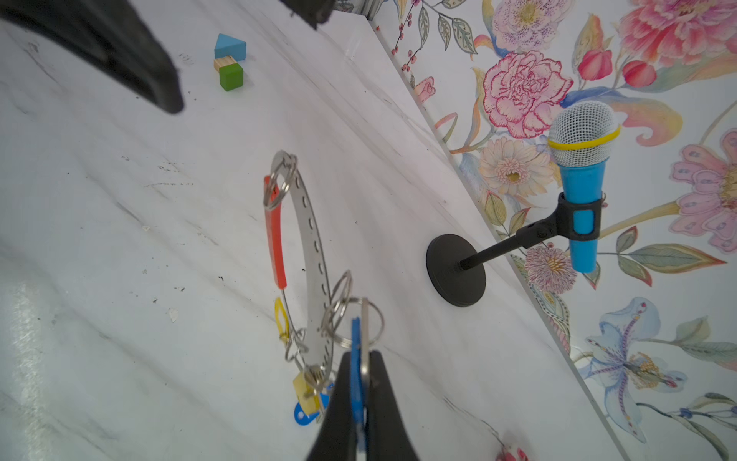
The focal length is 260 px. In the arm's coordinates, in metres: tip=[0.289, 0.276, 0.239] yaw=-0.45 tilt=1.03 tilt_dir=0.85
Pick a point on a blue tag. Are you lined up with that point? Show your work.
Blue tag: pixel (355, 339)
Going straight down, the gripper lands at: (269, 369)
Gap right in the image ~ -0.010 m (measured in the arm's xy plane; from this camera angle, the point appears right of the landing spot)
Gap up in the image ~ 0.006 m
Image right, in the arm's axes = (cos(yaw), sin(yaw)) = (cos(-0.45), sin(-0.45)) = (0.900, -0.435)
Image up, in the arm's axes = (-sin(yaw), cos(yaw)) = (0.435, 0.900)
Move = gap right * image right + gap up * image up = -0.010 * (0.900, -0.435) + 0.006 * (0.435, 0.900) = (-0.006, 0.010) m
Goal = tip + move = (0.289, 0.276) + (-0.006, 0.010) = (0.283, 0.286) m
Distance to move = sqrt((-0.006)**2 + 0.010**2) = 0.012 m
Lined up (within 0.02 m)? 0.012 < 0.02, so yes
